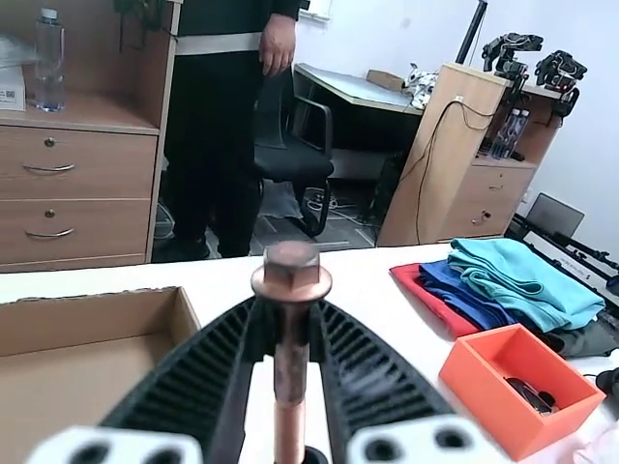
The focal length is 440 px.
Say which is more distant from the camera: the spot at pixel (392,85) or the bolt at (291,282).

The spot at pixel (392,85) sits farther back.

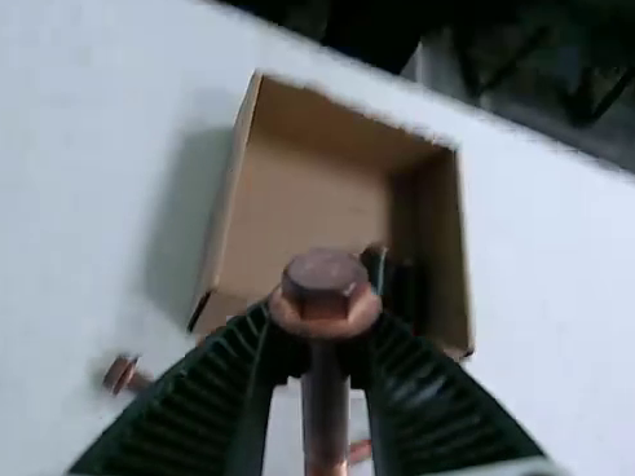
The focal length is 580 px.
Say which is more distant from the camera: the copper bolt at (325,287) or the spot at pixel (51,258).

The spot at pixel (51,258) sits farther back.

